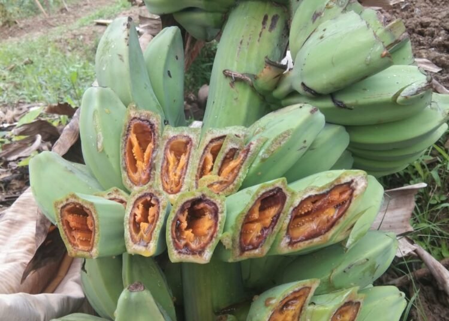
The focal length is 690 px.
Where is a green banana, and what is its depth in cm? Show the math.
Position in the image: (374, 97)
Endpoints: (283, 105), (430, 88)
Apparent size = sqrt((430 - 283)^2 + (105 - 88)^2) = 148 px
Physical size: about 14.0 cm
Distance from the camera = focal length * physical size / apparent size = 690 * 14.0 / 148 = 65.3 cm
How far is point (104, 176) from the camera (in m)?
0.636
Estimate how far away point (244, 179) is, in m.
0.613
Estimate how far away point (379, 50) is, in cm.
59.6
